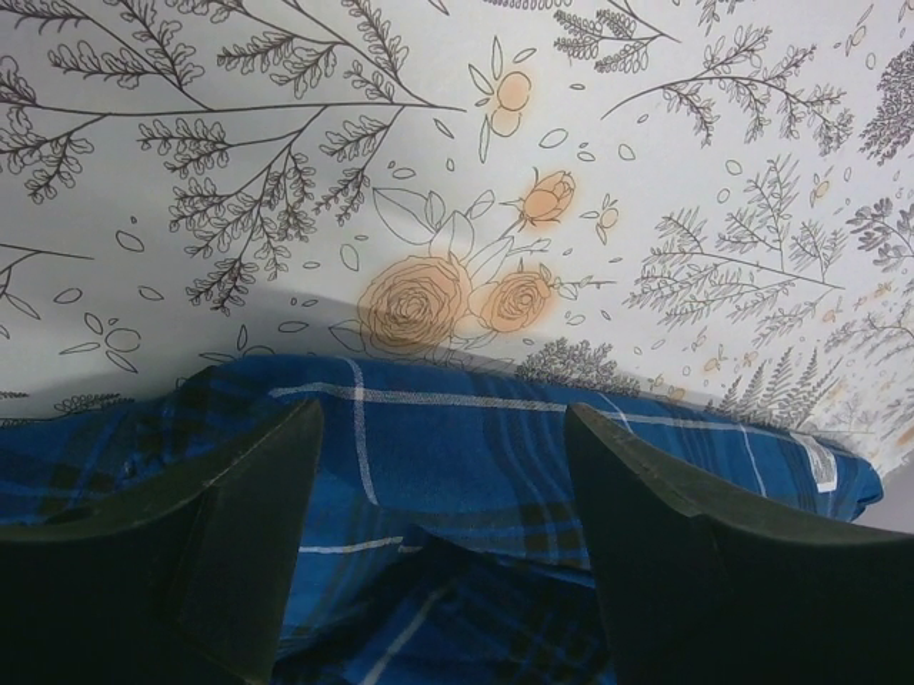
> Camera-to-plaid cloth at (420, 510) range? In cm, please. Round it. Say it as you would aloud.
Seventeen centimetres
